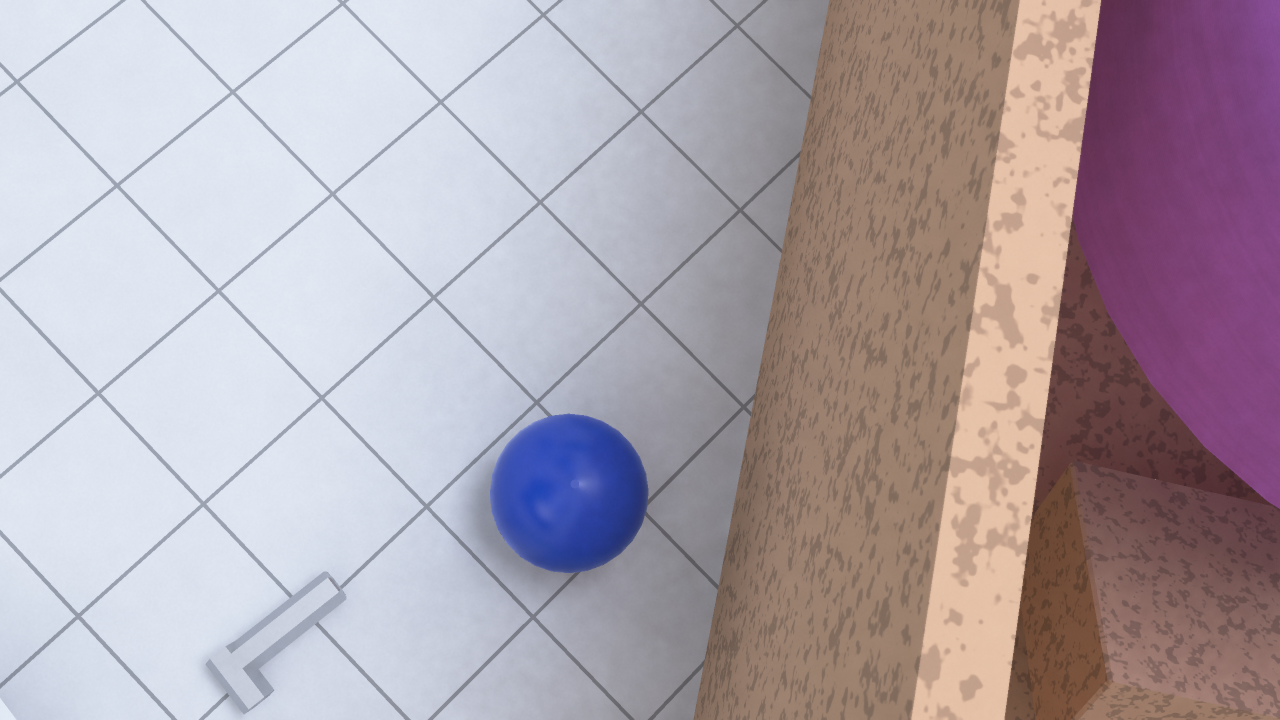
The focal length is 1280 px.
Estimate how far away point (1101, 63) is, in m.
0.26
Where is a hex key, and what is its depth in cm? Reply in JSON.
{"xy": [271, 641], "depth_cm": 31.8}
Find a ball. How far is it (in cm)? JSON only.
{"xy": [569, 493], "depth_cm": 30.3}
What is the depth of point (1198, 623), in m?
0.30
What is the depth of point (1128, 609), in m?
0.29
